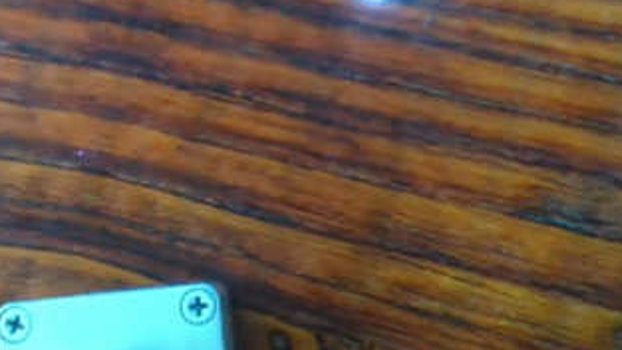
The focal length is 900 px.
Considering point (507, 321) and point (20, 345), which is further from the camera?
point (507, 321)

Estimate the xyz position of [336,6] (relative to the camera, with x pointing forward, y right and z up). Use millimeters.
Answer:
(384, 11, 71)

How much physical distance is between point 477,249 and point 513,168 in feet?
0.121

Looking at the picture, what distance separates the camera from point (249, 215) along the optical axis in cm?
37.2

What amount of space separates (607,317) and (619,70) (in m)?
0.101

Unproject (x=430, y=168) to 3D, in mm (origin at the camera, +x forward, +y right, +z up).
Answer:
(377, 49, 3)

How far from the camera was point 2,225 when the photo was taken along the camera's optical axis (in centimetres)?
36.8

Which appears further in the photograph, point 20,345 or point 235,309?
point 235,309

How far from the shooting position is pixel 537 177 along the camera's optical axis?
0.378m

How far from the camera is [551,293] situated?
373 mm

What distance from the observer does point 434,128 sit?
1.245ft

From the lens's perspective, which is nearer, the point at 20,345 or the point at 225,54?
the point at 20,345

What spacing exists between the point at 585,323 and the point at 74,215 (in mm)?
213

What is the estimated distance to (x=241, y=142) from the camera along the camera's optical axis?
37.6 cm

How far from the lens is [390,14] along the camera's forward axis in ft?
1.262

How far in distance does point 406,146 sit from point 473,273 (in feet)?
0.193

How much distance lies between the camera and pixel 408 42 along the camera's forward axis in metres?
0.384

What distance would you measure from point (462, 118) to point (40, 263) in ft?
0.610

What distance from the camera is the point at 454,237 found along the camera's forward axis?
1.228 ft

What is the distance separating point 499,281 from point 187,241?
129 mm

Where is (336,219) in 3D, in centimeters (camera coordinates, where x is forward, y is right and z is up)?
(37.3, 1.1, -1.9)
